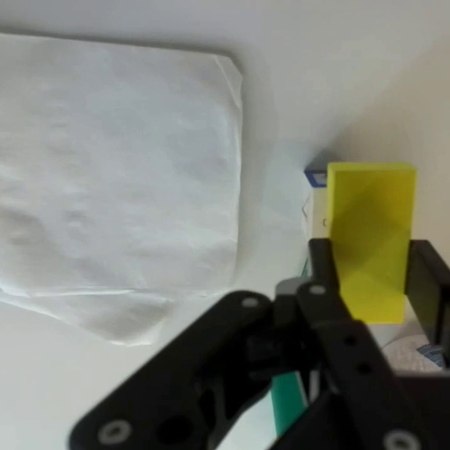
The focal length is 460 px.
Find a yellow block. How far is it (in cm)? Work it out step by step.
Pixel: (371, 188)
Endpoints: (369, 322), (371, 163)
Size in the image = √((371 − 369)² + (322 − 163)²) = 159 px
Real size ≈ 6.0 cm
Depth = focal length × real size ÷ size in the image = 460 × 6.0 ÷ 159 = 17.4 cm
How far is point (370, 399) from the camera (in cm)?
7.8
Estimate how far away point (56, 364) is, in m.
0.26
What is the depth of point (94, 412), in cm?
8.4
